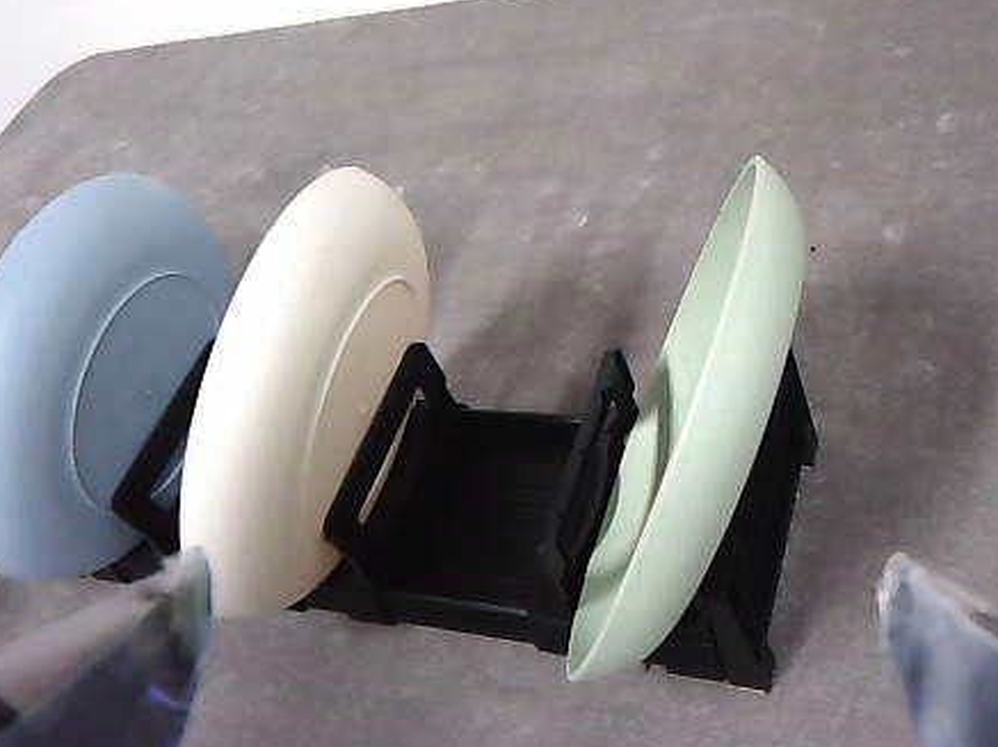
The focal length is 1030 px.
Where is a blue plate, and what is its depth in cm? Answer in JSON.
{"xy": [78, 380], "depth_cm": 42.6}
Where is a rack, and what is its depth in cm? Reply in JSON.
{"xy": [492, 508], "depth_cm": 49.9}
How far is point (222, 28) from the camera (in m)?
0.954
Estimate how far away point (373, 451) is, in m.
0.433
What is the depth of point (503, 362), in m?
0.568
